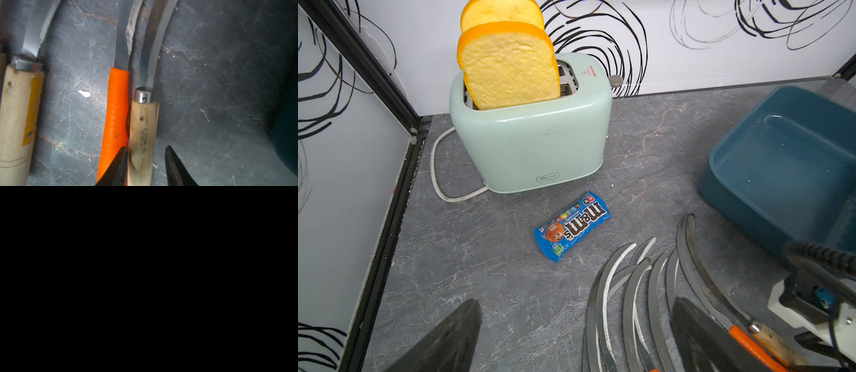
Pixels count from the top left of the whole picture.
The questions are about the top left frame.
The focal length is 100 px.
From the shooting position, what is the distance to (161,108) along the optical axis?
100 mm

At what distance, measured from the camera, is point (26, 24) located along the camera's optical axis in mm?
87

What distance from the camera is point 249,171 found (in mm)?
112

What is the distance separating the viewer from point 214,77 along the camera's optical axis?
0.092m

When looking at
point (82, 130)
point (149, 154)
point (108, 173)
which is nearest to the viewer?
point (108, 173)

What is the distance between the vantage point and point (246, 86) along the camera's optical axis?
0.093m

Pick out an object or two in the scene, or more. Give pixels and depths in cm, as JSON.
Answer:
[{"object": "wooden handle", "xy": [143, 122], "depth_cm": 8.1}, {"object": "orange handle", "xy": [116, 112], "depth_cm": 8.9}]

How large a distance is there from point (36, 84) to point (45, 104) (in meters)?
0.025

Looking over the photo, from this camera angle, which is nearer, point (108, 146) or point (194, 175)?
point (108, 146)

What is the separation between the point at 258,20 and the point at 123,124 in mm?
134

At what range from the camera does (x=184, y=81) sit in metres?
0.093

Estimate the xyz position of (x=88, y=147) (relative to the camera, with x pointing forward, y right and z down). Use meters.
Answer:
(0.112, -0.062, 0.055)

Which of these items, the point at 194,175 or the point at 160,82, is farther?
the point at 194,175

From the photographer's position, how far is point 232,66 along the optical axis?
0.089 m

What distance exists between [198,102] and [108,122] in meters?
0.082

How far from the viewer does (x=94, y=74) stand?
0.095 metres

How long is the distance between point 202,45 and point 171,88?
42 millimetres

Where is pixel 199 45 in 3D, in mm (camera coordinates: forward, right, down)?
(87, 44, -36)
